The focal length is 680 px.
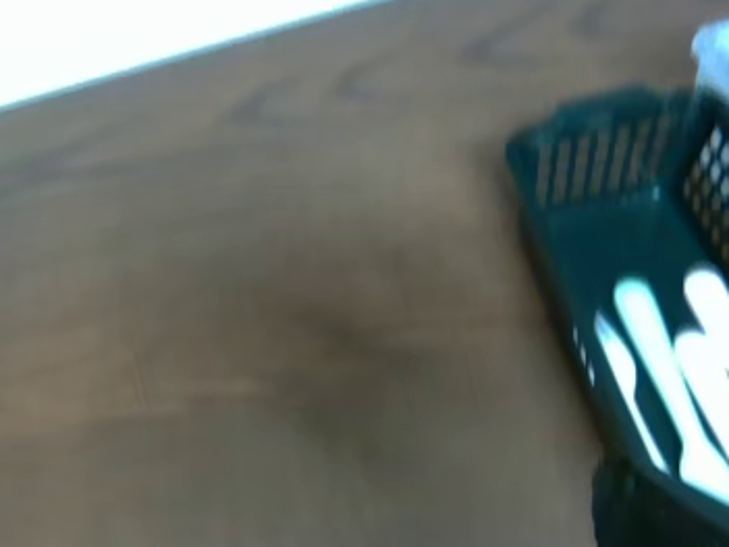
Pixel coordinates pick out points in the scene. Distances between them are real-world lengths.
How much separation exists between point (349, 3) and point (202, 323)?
0.33 meters

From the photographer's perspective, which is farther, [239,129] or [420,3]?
[420,3]

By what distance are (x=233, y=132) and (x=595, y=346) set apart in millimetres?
334

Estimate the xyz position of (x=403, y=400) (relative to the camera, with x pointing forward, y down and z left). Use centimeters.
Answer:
(43.3, 7.9, -2.3)

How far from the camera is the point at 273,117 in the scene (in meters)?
0.56

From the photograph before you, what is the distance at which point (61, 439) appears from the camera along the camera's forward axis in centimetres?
44.2

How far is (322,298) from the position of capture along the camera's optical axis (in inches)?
18.66

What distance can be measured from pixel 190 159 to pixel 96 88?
0.15 m

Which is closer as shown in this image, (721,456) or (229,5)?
(721,456)

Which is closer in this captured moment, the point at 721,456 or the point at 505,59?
the point at 721,456

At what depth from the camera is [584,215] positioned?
1.578 ft

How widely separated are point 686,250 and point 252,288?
0.941ft

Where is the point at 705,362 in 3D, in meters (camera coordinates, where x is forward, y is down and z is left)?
(0.419, 0.051, -0.193)

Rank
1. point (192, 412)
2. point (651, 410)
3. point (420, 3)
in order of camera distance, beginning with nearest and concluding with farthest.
point (651, 410)
point (192, 412)
point (420, 3)

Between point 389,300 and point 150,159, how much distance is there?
0.805 feet

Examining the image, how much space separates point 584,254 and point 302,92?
26.4 cm

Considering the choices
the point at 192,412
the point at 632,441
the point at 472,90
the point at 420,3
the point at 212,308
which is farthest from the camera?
the point at 420,3

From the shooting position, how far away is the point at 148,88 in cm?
59.9

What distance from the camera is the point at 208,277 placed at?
491 mm

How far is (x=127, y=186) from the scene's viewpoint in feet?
1.78

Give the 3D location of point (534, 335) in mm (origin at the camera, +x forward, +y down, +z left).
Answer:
(446, 39, -105)

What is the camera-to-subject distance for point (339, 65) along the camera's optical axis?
22.90 inches

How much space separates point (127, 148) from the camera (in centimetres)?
56.5
